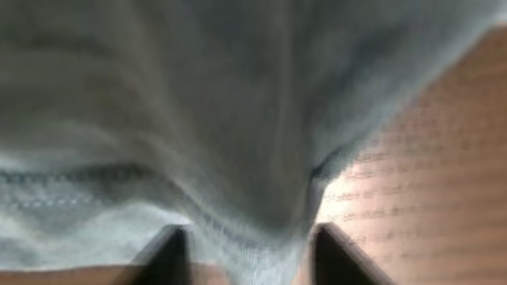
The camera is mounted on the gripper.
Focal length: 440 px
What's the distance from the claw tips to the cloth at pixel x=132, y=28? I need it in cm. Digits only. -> 5.2
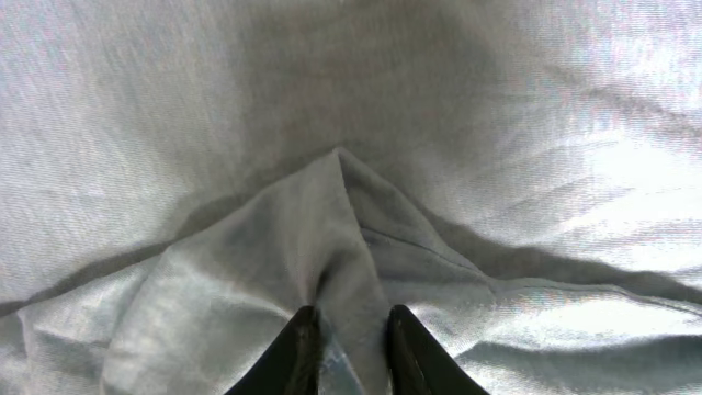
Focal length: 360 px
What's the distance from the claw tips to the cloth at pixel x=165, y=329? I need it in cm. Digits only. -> 7.0
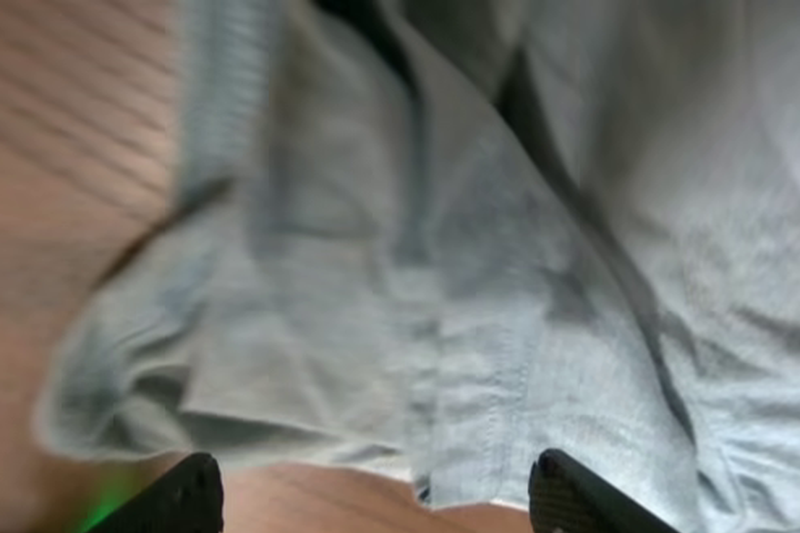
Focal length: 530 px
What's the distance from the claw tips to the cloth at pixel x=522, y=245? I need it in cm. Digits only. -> 7.2
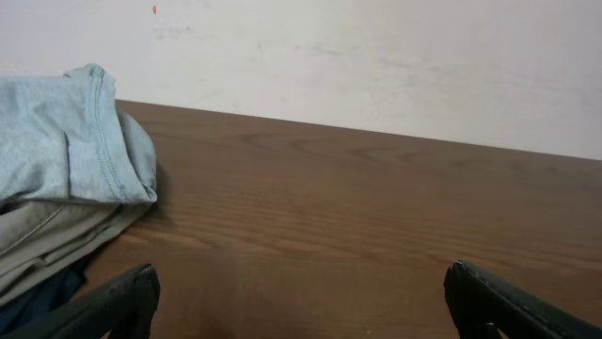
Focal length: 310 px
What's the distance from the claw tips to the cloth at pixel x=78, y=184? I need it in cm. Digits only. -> 21.4
